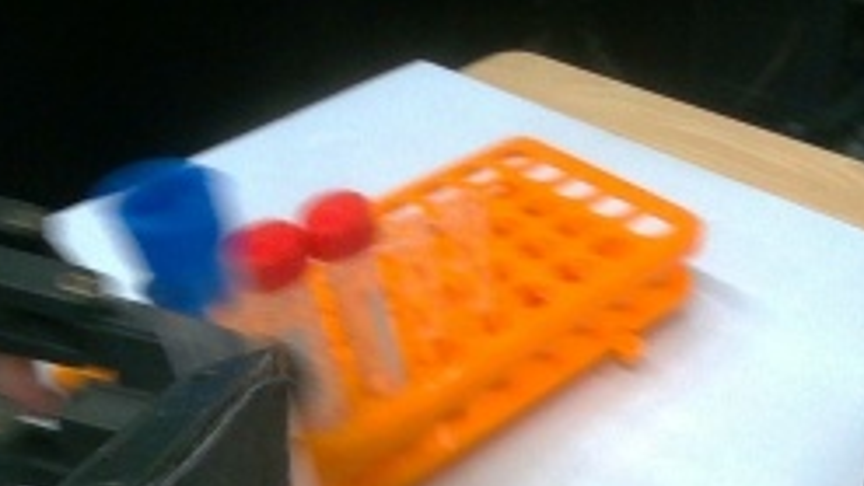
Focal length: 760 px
To reach the orange rack located at [515, 309], does the red cap located at [337, 215] need to go left or right, judging by the image?
Answer:
right
Looking from the orange rack located at [515, 309] in the image, is the red cap located at [337, 215] up or down?
Answer:
up
Does the red cap located at [337, 215] measure under 40 mm across?
Answer:
yes
